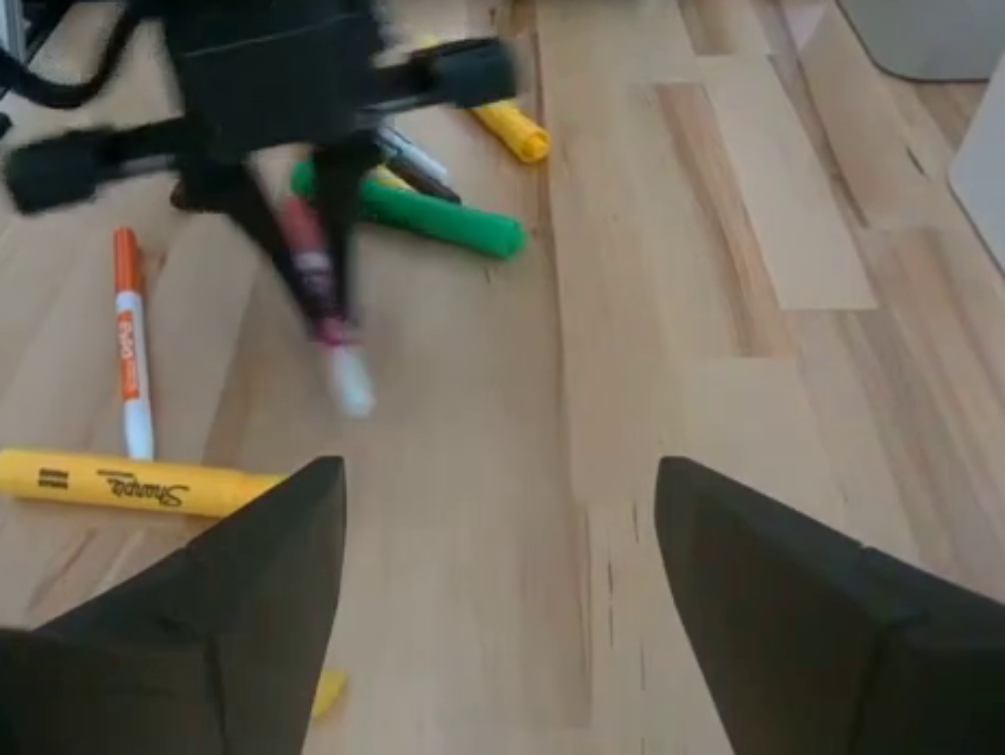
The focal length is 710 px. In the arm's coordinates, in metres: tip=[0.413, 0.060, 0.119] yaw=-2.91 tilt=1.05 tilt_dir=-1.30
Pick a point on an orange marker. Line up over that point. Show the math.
Orange marker: at (129, 343)
Spot straight below the gripper: (503, 710)
Error right in the picture ≈ -0.149 m
Error up in the picture ≈ 0.140 m
Picture right, in the arm's axes = (cos(yaw), sin(yaw)) = (cos(-2.91), sin(-2.91)) = (-0.973, -0.230)
Picture up, in the arm's axes = (-sin(yaw), cos(yaw)) = (0.230, -0.973)
Move = error right · picture right + error up · picture up = -0.149 · (-0.973, -0.230) + 0.140 · (0.230, -0.973) = (0.177, -0.102) m
New position = tip + move = (0.413, 0.060) + (0.177, -0.102) = (0.590, -0.042) m
Distance to move = √(0.177² + (-0.102)²) = 0.204 m
Lined up before moving (within 0.02 m)? 0.204 ≥ 0.02, so no
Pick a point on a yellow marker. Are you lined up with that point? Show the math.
Yellow marker: at (134, 487)
Spot straight below the gripper: (503, 710)
Error right in the picture ≈ -0.126 m
Error up in the picture ≈ 0.070 m
Picture right, in the arm's axes = (cos(yaw), sin(yaw)) = (cos(-2.91), sin(-2.91)) = (-0.973, -0.230)
Picture up, in the arm's axes = (-sin(yaw), cos(yaw)) = (0.230, -0.973)
Move = error right · picture right + error up · picture up = -0.126 · (-0.973, -0.230) + 0.070 · (0.230, -0.973) = (0.139, -0.039) m
New position = tip + move = (0.413, 0.060) + (0.139, -0.039) = (0.552, 0.021) m
Distance to move = √(0.139² + (-0.039)²) = 0.144 m
Lined up (within 0.02 m)? 0.144 ≥ 0.02, so no
